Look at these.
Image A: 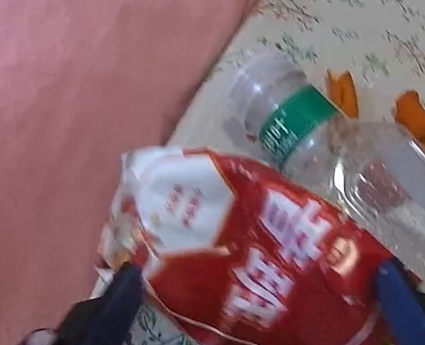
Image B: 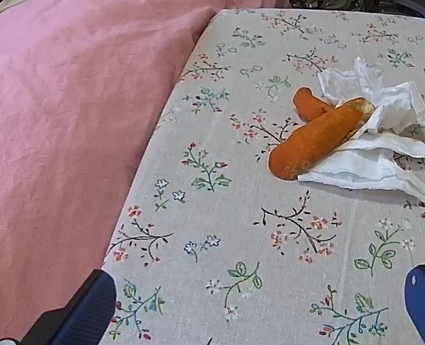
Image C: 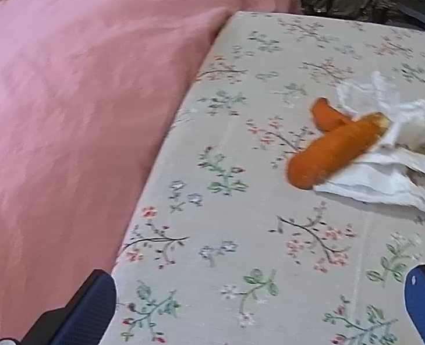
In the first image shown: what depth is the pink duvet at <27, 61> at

roughly 158 millimeters

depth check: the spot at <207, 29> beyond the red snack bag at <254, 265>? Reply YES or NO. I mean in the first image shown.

YES

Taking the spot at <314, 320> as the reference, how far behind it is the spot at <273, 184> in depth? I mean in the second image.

roughly 71 millimeters

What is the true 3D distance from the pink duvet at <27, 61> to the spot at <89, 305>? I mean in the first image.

roughly 130 millimeters

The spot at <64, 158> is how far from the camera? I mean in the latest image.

roughly 255 millimeters

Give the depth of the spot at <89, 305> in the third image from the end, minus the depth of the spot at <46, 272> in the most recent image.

-122 millimeters

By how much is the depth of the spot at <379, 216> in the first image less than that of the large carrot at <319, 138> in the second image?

125 millimeters

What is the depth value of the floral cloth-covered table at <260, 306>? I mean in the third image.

roughly 201 millimeters

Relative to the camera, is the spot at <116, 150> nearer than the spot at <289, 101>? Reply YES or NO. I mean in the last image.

YES

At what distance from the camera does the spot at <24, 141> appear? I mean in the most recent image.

roughly 256 millimeters

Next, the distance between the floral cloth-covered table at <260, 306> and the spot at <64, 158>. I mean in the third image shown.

roughly 175 millimeters

